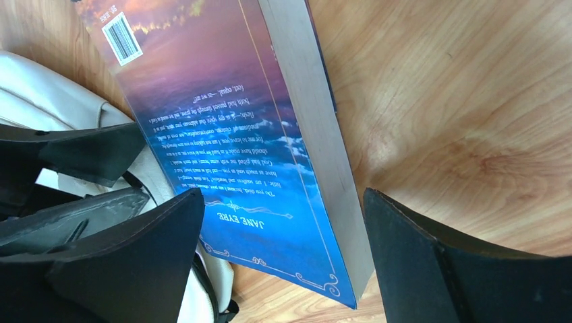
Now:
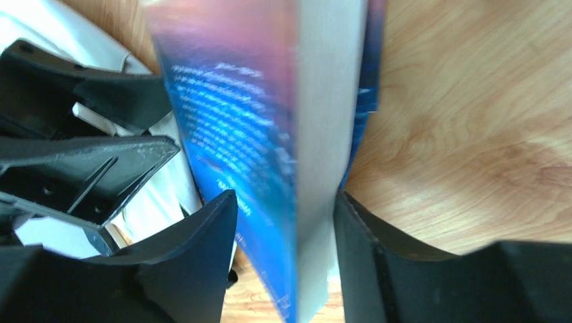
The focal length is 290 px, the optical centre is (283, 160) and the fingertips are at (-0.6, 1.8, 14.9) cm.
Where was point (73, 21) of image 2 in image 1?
[45, 77]
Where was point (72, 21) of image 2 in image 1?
[43, 76]
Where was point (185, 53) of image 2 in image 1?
[158, 104]
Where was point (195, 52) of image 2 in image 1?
[169, 98]
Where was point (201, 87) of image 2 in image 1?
[181, 128]
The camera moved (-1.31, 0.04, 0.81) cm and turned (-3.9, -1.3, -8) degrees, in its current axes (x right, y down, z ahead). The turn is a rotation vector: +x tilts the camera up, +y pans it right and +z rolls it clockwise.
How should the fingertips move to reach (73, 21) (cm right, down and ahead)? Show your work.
Match in image 1: (45, 77)
Lens distortion: small
Corrected for the turn = (45, 77) rotated by (3.9, 1.3, 8) degrees = (65, 24)
Disparity in x = 65 - 73 = -8 px, too small to triangulate
Estimated depth ≈ 25.2 cm
Right of the camera ≈ -18.5 cm
Down from the camera ≈ -12.2 cm
Offset = (right, down, depth) - fingertips = (-18.5, -12.2, 25.2) - (-0.6, 1.8, 14.9) = (-17.9, -14.0, 10.3) cm
Between the fingers? no
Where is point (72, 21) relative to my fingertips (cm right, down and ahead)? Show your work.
Match in image 1: (43, 76)
Lens distortion: small
Corrected for the turn = (43, 76) rotated by (3.9, 1.3, 8) degrees = (63, 23)
Disparity in x = 63 - 72 = -9 px, too small to triangulate
Estimated depth ≈ 25.2 cm
Right of the camera ≈ -18.5 cm
Down from the camera ≈ -12.2 cm
Offset = (right, down, depth) - fingertips = (-18.5, -12.2, 25.2) - (-0.6, 1.8, 14.9) = (-17.9, -14.0, 10.3) cm
Between the fingers? no
